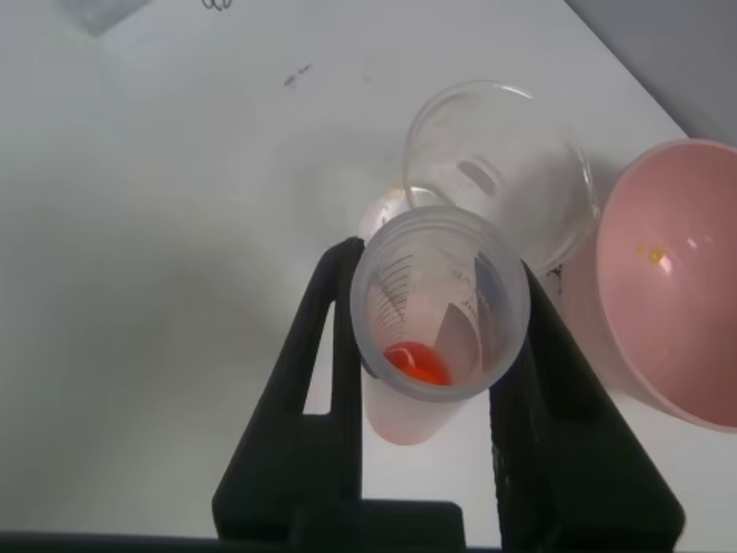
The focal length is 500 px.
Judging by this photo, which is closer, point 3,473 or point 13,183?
point 3,473

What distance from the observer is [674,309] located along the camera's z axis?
1.007 ft

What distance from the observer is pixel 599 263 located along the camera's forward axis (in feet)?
0.746

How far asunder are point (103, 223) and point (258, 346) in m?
0.098

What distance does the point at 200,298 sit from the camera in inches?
9.98

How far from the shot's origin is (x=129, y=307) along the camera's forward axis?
0.245 meters

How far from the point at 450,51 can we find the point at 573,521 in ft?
1.025

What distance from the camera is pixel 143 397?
0.239 metres

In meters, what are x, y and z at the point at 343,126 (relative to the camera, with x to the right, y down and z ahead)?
(-0.015, -0.087, 0.291)

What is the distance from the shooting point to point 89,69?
0.263 meters

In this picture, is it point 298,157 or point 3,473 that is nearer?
point 3,473

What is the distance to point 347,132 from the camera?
29.1 centimetres

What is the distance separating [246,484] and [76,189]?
0.234 metres

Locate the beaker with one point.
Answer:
(502, 162)

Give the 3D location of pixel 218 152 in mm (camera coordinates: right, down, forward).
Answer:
(-80, -67, 271)

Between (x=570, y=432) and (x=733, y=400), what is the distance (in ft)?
0.828

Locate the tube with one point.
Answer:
[436, 321]

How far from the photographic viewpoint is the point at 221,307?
255mm

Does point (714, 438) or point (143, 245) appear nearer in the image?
point (143, 245)
